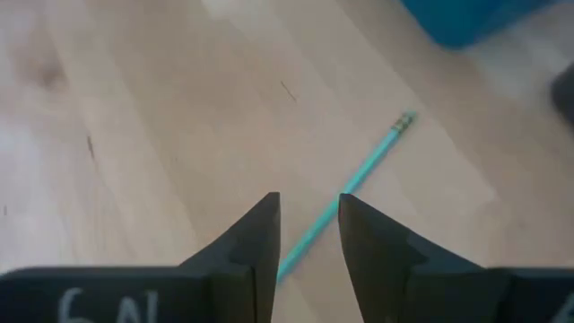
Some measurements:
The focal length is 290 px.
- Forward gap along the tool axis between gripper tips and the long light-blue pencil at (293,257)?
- 6.2 cm ahead.
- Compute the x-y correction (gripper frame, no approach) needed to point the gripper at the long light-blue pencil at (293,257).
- Move 0.6 cm to the left and 7.3 cm down.
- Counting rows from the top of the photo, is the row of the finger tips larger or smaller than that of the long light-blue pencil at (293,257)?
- The row number is smaller for the finger tips.
